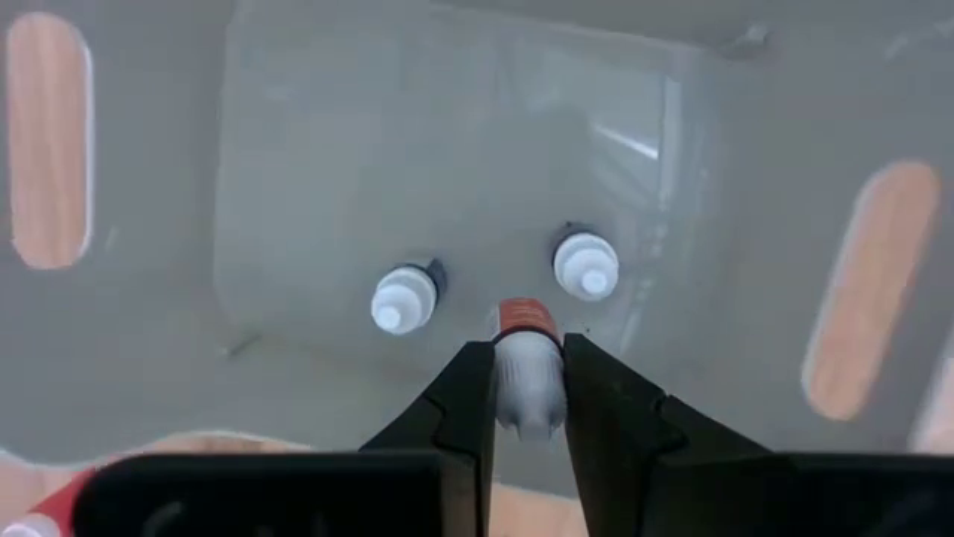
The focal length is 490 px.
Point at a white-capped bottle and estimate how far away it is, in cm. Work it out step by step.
Pixel: (412, 285)
Edges: (388, 332), (422, 263)
Size in the image = √((422 − 388)² + (332 − 263)²) = 77 px
Real size ≈ 2.7 cm
Depth = focal length × real size ÷ size in the image = 490 × 2.7 ÷ 77 = 17.2 cm
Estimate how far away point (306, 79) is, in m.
0.163
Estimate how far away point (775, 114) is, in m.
0.155
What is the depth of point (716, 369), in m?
0.171
